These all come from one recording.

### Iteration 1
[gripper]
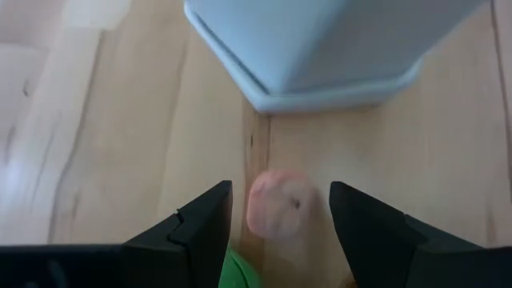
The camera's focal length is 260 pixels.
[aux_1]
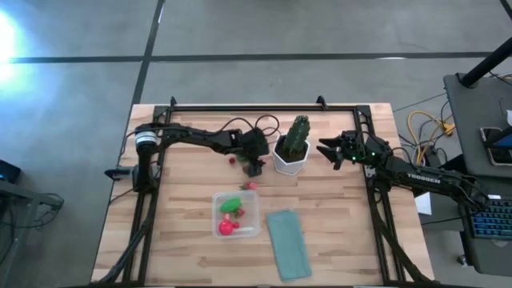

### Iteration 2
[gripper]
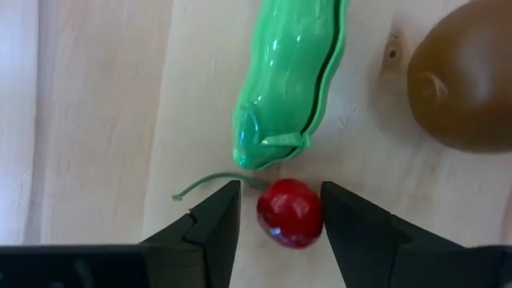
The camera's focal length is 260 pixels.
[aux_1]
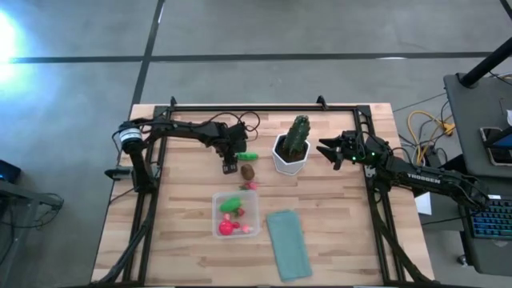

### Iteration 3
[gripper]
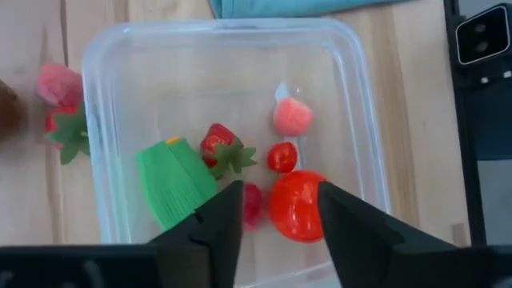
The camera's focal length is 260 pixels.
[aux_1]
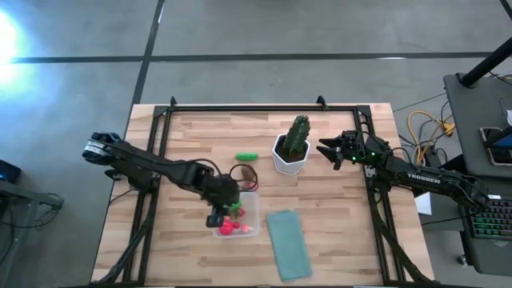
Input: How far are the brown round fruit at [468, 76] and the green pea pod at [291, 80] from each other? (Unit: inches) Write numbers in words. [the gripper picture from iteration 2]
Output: two inches
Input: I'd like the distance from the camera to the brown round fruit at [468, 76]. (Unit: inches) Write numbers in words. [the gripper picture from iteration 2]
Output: three inches
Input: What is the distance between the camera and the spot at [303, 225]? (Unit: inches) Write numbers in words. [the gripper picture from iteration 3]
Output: seven inches
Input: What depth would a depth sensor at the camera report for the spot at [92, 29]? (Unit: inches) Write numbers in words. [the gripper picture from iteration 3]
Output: eight inches
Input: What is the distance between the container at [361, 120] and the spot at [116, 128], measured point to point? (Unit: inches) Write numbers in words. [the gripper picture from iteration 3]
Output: nine inches
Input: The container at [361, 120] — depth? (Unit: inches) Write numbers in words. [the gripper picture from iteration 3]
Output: ten inches
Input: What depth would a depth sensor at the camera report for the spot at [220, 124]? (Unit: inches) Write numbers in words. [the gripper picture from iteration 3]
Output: nine inches
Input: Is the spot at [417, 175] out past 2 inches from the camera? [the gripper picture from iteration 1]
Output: yep
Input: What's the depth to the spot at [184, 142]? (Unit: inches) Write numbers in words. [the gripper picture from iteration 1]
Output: six inches
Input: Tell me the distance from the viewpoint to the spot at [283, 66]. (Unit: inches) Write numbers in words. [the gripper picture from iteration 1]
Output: four inches
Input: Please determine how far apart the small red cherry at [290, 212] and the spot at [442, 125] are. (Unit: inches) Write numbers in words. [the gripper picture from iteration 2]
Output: two inches
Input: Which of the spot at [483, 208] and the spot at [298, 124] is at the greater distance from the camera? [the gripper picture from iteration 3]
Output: the spot at [483, 208]
